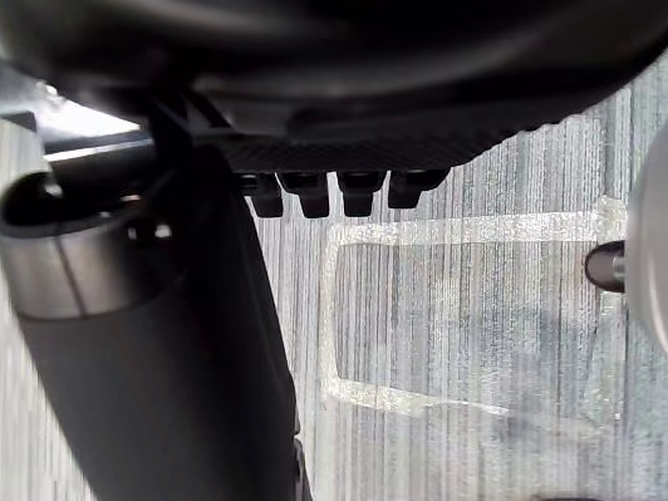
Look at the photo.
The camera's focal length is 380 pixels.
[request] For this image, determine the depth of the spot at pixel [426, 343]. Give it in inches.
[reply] 22.5 in.
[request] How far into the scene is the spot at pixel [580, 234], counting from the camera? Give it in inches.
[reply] 20.1 in.
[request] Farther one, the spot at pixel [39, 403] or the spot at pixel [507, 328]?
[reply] The spot at pixel [39, 403].
